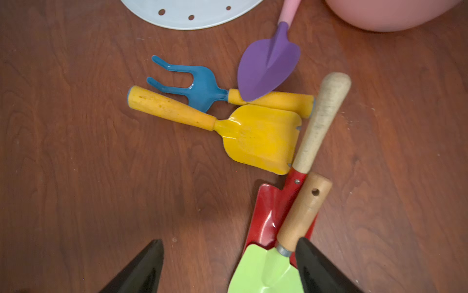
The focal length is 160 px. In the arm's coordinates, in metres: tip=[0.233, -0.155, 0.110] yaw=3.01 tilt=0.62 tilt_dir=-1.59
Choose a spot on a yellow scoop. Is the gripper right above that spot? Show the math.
Yellow scoop: at (259, 132)
Spot straight below the gripper: (237, 210)
Gap right in the image ≈ 0.027 m
Gap up in the image ≈ 0.084 m
Image right, in the arm's axes = (cos(yaw), sin(yaw)) = (cos(3.01), sin(3.01)) = (-0.991, 0.131)
Image up, in the arm's axes = (-sin(yaw), cos(yaw)) = (-0.131, -0.991)
Move = gap right · image right + gap up · image up = 0.027 · (-0.991, 0.131) + 0.084 · (-0.131, -0.991) = (-0.038, -0.080) m
Target = tip + move = (0.233, -0.155) + (-0.038, -0.080) = (0.195, -0.235) m
Distance to move = √((-0.038)² + (-0.080)²) = 0.089 m
Lined up (within 0.02 m)? 0.089 ≥ 0.02, so no
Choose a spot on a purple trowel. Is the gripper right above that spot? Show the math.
Purple trowel: at (270, 57)
Spot straight below the gripper: (237, 210)
Gap right in the image ≈ 0.044 m
Gap up in the image ≈ 0.175 m
Image right, in the arm's axes = (cos(yaw), sin(yaw)) = (cos(3.01), sin(3.01)) = (-0.991, 0.131)
Image up, in the arm's axes = (-sin(yaw), cos(yaw)) = (-0.131, -0.991)
Move = gap right · image right + gap up · image up = 0.044 · (-0.991, 0.131) + 0.175 · (-0.131, -0.991) = (-0.067, -0.168) m
Target = tip + move = (0.233, -0.155) + (-0.067, -0.168) = (0.166, -0.323) m
Distance to move = √((-0.067)² + (-0.168)²) = 0.181 m
Lined up (within 0.02 m)? 0.181 ≥ 0.02, so no
